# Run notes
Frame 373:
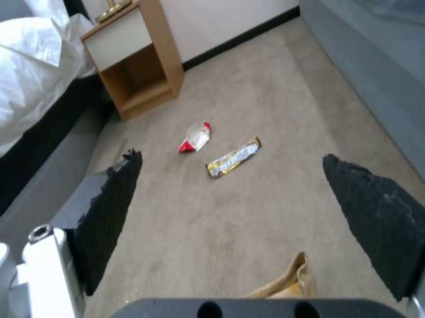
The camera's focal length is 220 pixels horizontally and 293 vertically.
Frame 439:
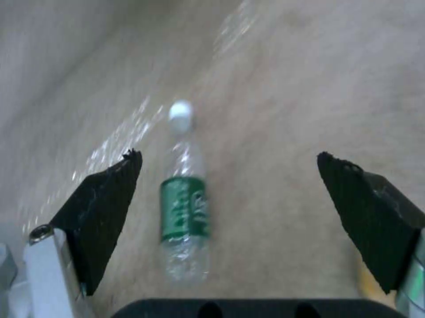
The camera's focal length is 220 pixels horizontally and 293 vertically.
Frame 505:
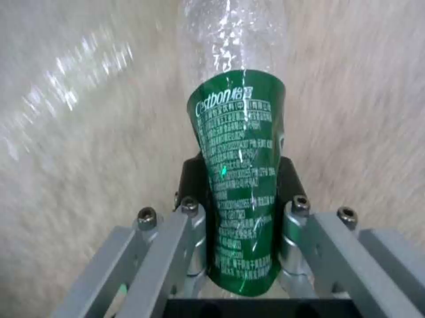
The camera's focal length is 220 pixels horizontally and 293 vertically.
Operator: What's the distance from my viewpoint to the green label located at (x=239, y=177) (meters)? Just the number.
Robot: 0.093
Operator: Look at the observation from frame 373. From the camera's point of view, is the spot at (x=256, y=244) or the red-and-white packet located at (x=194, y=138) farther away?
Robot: red-and-white packet located at (x=194, y=138)
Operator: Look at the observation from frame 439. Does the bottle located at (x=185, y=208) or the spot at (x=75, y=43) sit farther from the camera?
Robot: spot at (x=75, y=43)
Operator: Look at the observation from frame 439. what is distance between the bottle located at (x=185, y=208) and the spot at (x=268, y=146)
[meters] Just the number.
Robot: 0.144
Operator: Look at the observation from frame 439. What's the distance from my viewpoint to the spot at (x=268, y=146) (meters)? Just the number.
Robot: 0.316
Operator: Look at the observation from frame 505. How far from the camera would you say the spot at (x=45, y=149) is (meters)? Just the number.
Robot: 0.214
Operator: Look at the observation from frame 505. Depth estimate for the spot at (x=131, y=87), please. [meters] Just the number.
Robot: 0.218
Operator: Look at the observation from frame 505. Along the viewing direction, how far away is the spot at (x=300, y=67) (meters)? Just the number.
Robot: 0.208
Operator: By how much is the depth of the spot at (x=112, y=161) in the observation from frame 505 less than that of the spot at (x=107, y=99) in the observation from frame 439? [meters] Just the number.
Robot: 0.164
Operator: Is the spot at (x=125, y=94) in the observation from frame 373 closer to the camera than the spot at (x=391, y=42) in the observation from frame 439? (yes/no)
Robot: no
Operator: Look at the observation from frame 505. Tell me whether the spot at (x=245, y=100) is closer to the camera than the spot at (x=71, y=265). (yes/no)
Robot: yes
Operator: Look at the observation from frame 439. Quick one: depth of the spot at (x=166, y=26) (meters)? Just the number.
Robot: 0.400
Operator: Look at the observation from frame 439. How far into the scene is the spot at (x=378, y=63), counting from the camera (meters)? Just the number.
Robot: 0.331
